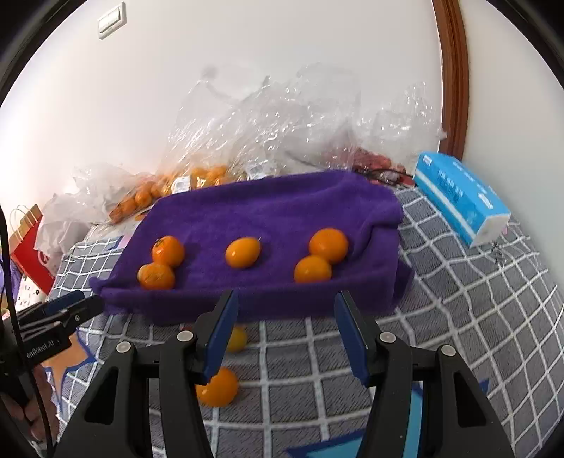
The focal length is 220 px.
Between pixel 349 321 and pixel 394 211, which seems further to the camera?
pixel 394 211

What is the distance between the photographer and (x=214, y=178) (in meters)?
0.39

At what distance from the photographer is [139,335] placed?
0.610 feet

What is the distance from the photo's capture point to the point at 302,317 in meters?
0.19

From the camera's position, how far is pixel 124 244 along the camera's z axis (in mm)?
317

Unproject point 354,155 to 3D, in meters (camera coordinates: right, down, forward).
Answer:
(0.113, -0.139, 0.328)

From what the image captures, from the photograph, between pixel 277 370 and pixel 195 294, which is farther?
pixel 195 294

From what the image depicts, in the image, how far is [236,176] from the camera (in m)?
0.37

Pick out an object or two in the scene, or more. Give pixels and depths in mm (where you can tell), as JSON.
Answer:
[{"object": "yellow fruit", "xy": [235, 339]}, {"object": "purple towel", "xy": [267, 211], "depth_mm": 314}, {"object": "blue tissue pack", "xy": [462, 200], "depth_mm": 208}]

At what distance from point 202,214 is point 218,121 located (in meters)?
0.19

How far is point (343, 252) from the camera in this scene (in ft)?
0.71

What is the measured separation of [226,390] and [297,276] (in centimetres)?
11.9

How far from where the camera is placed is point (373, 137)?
379 millimetres

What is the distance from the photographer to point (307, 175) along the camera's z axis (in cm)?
32.4

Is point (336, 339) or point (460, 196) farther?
point (460, 196)

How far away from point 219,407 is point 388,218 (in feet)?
0.80

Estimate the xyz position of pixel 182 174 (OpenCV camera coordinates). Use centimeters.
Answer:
(-21.4, -13.3, 39.5)
